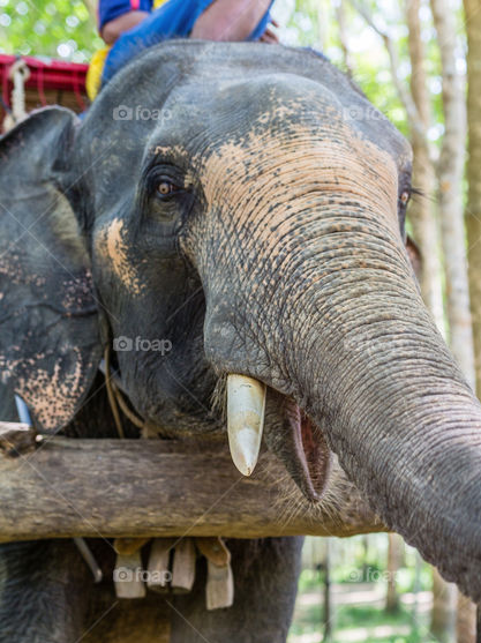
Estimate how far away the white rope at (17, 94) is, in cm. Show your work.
Edges: (19, 57), (11, 128)
True size ≈ 33.3 cm
Size in the image = √((19 − 11)² + (128 − 57)²) = 71 px
Focal length ≈ 950 px
Distance = focal length × true size ÷ size in the image = 950 × 33.3 ÷ 71 = 445.6 cm
